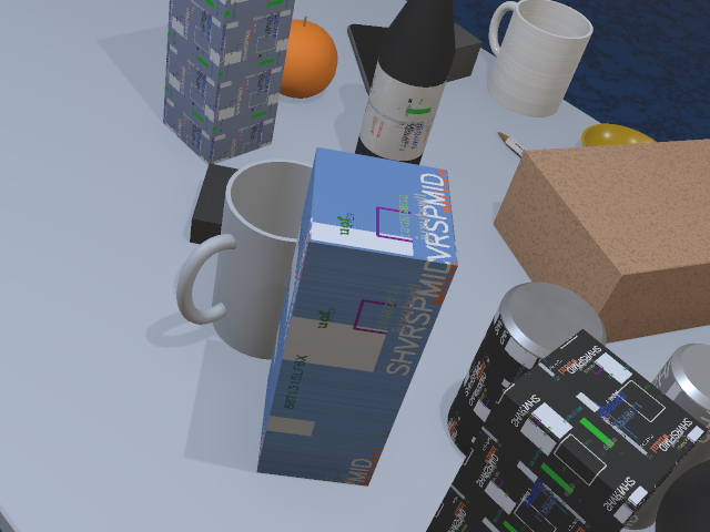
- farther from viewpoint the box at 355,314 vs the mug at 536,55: the mug
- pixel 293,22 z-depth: 78.4 centimetres
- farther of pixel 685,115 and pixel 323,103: pixel 685,115
